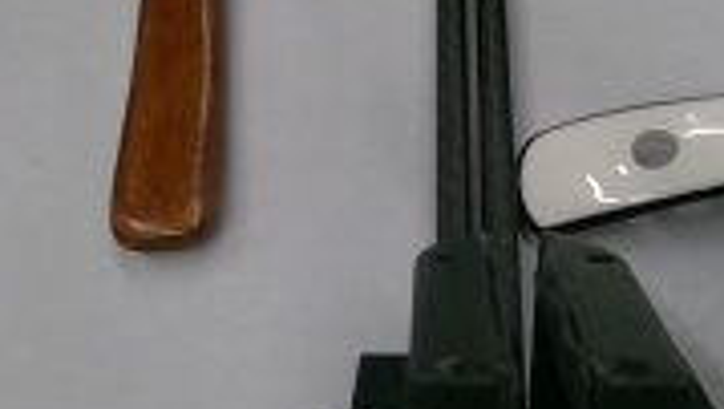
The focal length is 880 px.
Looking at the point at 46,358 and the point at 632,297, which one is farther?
the point at 46,358

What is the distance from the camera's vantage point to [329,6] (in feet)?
0.50

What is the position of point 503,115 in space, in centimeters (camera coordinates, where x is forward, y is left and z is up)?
(13.6, -2.2, 1.4)

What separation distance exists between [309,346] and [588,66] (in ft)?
0.20

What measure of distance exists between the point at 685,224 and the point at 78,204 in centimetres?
9.3

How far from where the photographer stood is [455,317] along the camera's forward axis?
80 millimetres

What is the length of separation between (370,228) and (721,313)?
0.05 m

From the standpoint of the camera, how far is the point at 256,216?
0.14 metres

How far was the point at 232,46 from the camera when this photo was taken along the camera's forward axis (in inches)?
6.02

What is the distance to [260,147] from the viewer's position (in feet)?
0.47

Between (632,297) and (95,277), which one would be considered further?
(95,277)

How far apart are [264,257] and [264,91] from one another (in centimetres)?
3.0

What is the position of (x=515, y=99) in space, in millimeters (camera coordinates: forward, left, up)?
(139, -25, 17)

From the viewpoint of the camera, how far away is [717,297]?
0.12 metres

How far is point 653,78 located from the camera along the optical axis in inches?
5.36

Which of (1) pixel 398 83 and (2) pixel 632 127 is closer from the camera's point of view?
(2) pixel 632 127

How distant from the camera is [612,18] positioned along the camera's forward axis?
0.467ft

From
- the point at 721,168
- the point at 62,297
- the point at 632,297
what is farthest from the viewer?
the point at 62,297

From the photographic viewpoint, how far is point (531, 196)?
0.12 meters

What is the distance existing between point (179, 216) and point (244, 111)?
0.076 feet

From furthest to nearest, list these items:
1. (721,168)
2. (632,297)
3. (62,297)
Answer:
1. (62,297)
2. (721,168)
3. (632,297)

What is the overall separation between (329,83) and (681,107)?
0.185 ft

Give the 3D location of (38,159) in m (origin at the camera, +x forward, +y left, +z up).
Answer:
(0.148, 0.052, 0.007)
